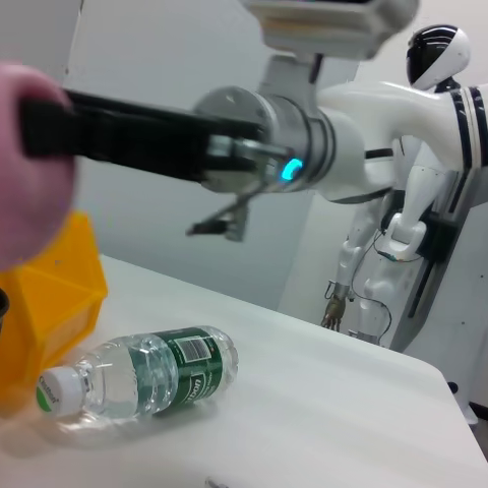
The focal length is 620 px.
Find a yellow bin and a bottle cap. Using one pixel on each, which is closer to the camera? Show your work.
Yellow bin: pixel (57, 292), depth: about 53.2 cm
Bottle cap: pixel (59, 386), depth: about 40.2 cm
Compare the depths: 40.2 < 53.2
Answer: bottle cap
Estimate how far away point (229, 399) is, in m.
0.544
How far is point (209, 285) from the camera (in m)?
0.932
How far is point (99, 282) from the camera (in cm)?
53.2
